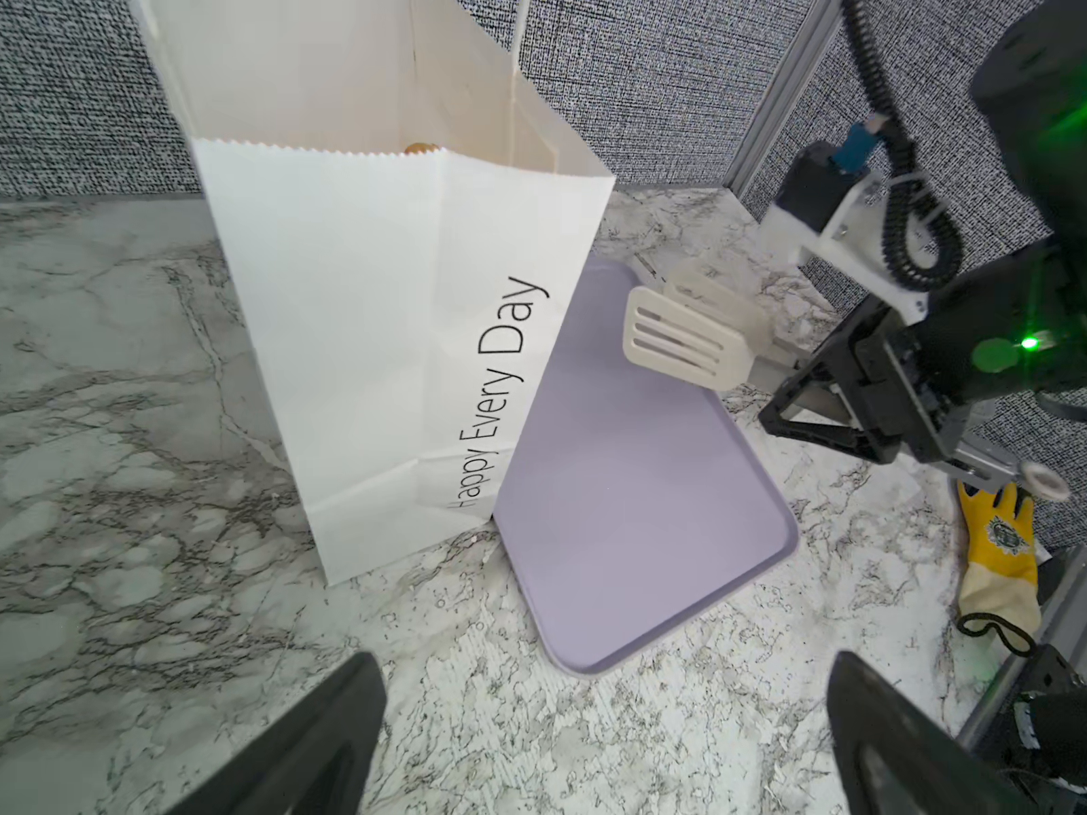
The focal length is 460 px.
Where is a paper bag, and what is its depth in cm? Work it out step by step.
Pixel: (407, 264)
Edge pixels: (236, 291), (603, 165)
Apparent size = √((603 - 236)² + (291 - 165)²) = 388 px
True size ≈ 11.6 cm
Depth = focal length × true size / apparent size = 460 × 11.6 / 388 = 13.8 cm
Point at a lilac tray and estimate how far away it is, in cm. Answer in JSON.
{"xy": [643, 513], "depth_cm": 39.8}
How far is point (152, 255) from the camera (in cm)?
38.1
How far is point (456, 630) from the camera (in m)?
0.31
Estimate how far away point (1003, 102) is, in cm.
14.6
